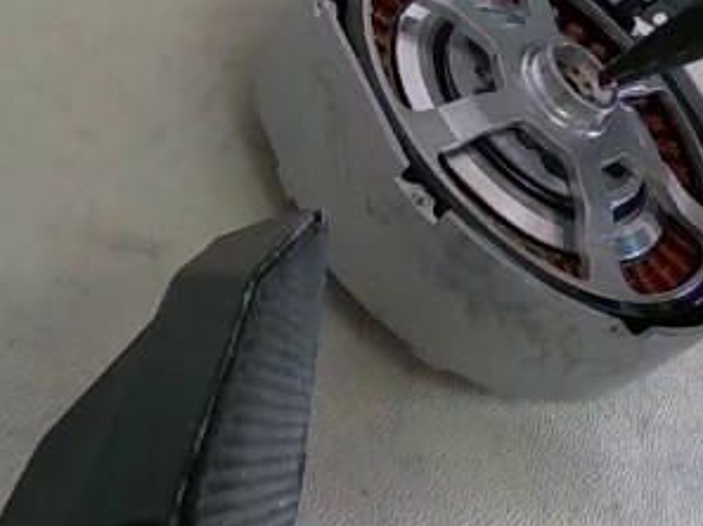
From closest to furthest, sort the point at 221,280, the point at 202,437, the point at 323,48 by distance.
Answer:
the point at 202,437
the point at 221,280
the point at 323,48

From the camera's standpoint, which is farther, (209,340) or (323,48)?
(323,48)

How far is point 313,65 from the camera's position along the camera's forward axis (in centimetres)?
14.0

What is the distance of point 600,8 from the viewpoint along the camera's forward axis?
17.8 centimetres

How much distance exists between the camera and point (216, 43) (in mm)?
167

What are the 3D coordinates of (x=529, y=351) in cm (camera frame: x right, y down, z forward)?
(2.7, 1.3, 14.0)

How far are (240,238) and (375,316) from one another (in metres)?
0.048

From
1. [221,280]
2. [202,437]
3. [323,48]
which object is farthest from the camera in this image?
[323,48]

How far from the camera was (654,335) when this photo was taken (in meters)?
0.137

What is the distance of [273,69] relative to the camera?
0.491 ft

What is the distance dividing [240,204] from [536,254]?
4.8 cm

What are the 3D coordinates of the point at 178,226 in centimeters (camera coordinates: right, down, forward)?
(-2.6, -0.6, 14.3)

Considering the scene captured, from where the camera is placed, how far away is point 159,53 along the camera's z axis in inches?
6.26

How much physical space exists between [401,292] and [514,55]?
4.8 cm

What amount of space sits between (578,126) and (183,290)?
8.8cm

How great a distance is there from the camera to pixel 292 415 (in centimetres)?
10.3

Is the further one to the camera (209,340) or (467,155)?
(467,155)

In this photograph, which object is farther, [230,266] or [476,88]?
[476,88]

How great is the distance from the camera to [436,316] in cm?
14.0

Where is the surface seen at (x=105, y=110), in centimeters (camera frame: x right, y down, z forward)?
(-3.8, -2.4, 14.7)

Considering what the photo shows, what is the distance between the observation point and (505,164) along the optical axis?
14.5 centimetres

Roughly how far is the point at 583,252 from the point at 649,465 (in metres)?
0.050

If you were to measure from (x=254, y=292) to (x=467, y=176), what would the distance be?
0.059 meters
